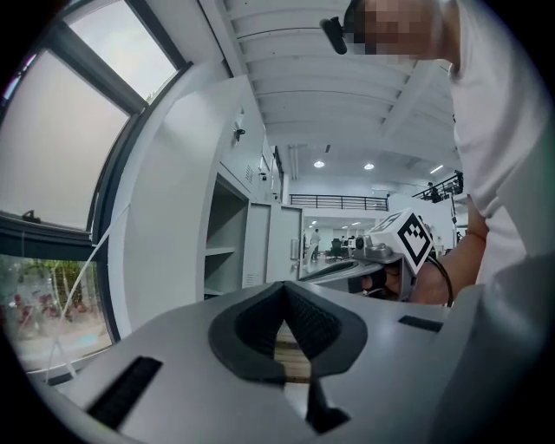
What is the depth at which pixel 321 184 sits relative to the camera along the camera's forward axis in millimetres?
4514

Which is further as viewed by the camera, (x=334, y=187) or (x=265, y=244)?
(x=334, y=187)

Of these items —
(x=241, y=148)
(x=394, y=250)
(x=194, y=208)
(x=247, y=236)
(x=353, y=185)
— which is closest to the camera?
(x=394, y=250)

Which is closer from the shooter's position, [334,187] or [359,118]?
[359,118]

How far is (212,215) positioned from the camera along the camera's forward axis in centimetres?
61.2

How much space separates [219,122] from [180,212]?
28.8 centimetres

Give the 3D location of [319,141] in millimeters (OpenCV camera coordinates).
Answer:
(624, -1211, 1794)

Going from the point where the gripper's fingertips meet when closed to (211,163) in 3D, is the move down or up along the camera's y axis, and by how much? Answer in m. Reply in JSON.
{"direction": "up", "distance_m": 0.200}

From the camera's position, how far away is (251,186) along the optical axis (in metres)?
0.584

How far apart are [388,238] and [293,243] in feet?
1.573

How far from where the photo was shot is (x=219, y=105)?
13.46 inches

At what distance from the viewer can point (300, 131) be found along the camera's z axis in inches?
69.41

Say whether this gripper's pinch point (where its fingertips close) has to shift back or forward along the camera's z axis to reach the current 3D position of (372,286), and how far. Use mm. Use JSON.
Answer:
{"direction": "forward", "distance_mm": 29}

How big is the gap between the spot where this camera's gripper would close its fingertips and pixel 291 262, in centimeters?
50.4

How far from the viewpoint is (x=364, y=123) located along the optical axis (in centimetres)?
151.1

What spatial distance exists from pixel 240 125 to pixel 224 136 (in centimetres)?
14.1

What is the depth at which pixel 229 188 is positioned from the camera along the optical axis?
0.439 m

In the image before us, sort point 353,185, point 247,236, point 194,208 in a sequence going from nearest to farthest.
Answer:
point 194,208 < point 247,236 < point 353,185

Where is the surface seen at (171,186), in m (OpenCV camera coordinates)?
(-0.289, -0.090, 0.288)

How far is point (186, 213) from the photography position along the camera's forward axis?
0.908ft

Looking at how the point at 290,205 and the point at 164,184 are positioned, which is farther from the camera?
the point at 290,205

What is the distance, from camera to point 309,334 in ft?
0.234

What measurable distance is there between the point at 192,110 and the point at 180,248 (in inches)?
18.81

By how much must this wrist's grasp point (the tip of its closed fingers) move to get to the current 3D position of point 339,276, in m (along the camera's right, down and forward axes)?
(0.064, 0.014, 0.032)

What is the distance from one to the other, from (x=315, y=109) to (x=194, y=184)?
201.8 centimetres

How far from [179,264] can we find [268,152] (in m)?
0.831

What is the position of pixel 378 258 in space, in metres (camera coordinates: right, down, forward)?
(0.131, 0.051, 0.145)
